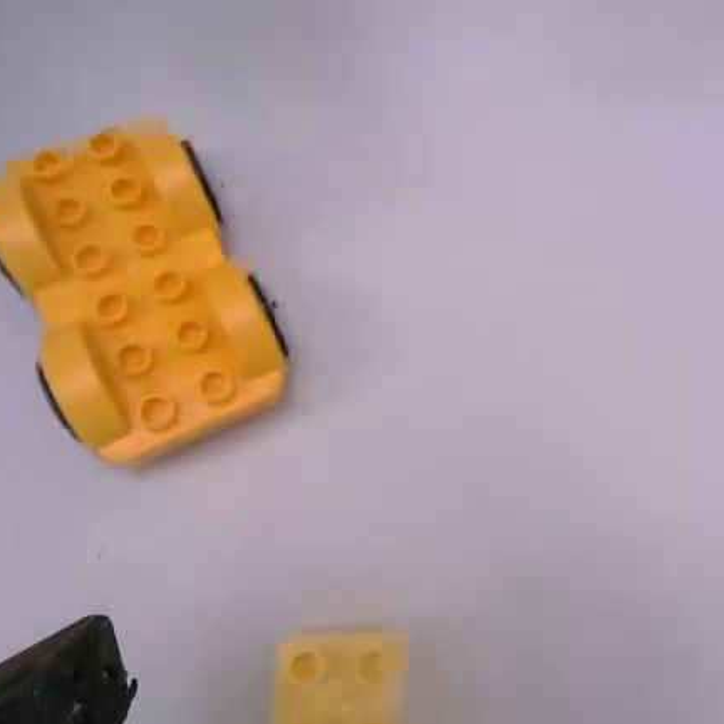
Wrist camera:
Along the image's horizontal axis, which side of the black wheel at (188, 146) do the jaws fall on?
Right.

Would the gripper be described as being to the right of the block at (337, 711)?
Yes.

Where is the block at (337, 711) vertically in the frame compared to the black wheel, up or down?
Down.

